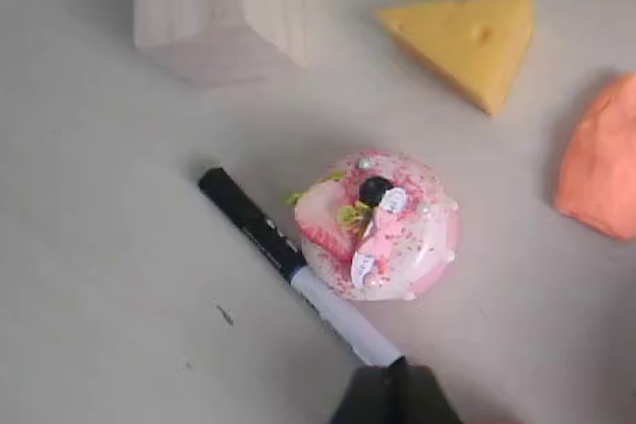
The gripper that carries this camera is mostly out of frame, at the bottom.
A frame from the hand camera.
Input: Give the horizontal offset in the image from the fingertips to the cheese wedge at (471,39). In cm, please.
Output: 3.8 right
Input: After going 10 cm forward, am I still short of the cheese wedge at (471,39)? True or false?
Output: true
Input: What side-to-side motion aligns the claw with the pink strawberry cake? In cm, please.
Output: 0.3 left
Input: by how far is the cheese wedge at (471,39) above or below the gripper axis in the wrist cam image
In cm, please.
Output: 4.3 up
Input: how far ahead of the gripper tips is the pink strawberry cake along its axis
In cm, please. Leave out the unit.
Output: 16.9
